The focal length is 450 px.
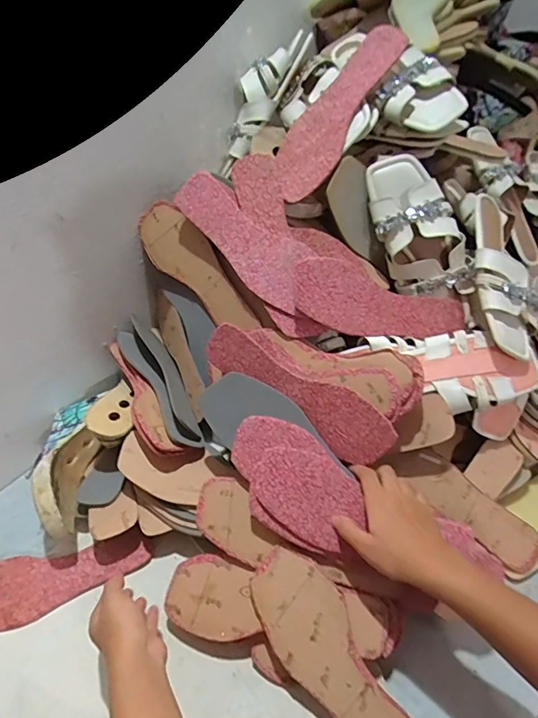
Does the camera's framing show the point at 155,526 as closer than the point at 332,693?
No

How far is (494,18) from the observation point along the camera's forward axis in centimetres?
93.8

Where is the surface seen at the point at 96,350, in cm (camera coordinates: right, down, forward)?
(-27.2, -1.4, 70.4)

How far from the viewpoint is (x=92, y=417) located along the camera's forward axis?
0.59 m

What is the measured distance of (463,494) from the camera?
1.844 feet

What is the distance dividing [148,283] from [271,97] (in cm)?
33.0

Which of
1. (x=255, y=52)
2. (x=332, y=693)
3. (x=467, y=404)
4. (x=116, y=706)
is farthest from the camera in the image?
(x=255, y=52)

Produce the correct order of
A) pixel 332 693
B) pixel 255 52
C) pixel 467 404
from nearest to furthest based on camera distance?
pixel 332 693 < pixel 467 404 < pixel 255 52

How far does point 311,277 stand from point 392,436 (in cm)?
20.8

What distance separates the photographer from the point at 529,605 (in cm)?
37.0

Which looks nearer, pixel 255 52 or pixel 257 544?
pixel 257 544

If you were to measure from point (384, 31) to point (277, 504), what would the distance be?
0.59 m

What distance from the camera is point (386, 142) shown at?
61.4 cm

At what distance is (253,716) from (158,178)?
67.0cm

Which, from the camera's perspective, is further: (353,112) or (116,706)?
(353,112)

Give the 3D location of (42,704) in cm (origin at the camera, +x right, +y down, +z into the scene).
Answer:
(-23.5, 35.9, 46.4)

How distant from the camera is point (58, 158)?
21.10 inches

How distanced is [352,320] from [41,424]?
1.575 feet

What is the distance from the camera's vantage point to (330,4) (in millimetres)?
707

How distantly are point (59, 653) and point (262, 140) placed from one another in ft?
2.21

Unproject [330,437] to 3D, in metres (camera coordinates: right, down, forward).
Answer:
(0.072, 0.091, 0.520)

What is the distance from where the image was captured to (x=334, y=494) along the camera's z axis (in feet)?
1.59

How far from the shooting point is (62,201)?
55.5cm
